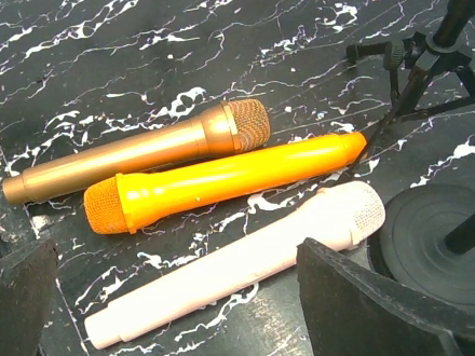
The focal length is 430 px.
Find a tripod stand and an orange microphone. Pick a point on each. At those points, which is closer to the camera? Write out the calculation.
Tripod stand: pixel (437, 50), depth ≈ 28.7 cm
Orange microphone: pixel (221, 176), depth ≈ 33.7 cm
Compare the depths: 28.7 < 33.7
Answer: tripod stand
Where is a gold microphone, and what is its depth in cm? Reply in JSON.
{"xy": [136, 151], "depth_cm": 35.8}
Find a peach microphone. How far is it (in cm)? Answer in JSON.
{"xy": [232, 265], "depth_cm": 30.5}
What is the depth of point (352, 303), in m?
0.101
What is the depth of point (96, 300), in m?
0.337
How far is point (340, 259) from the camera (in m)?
0.119
